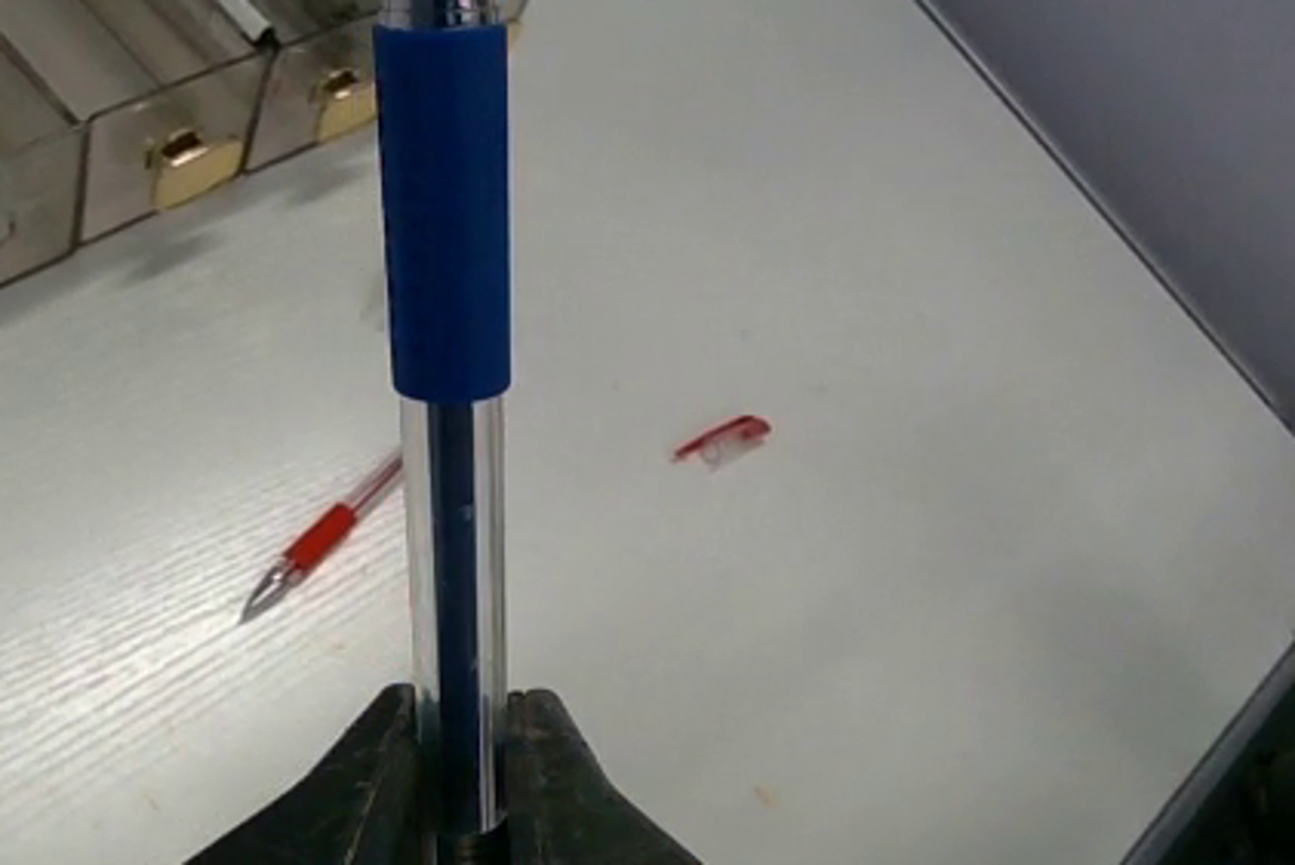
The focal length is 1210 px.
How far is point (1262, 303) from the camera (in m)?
0.73
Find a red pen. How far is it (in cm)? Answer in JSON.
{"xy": [327, 534], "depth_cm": 42.7}
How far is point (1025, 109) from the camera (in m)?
0.73
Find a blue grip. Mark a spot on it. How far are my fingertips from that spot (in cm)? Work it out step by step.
Where the fingertips would meet: pixel (468, 712), depth ≈ 14.9 cm
Blue grip: pixel (441, 78), depth ≈ 8.8 cm
Forward = object depth - fingertip depth = 8.8 - 14.9 = -6.1 cm
Right of the fingertips ≈ 0.0 cm
Down from the fingertips ≈ -5.3 cm
Total distance = √(forward² + right² + down²) = √((-6.1)² + 0.0² + (-5.3)²) = 8.1 cm
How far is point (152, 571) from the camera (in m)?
0.40
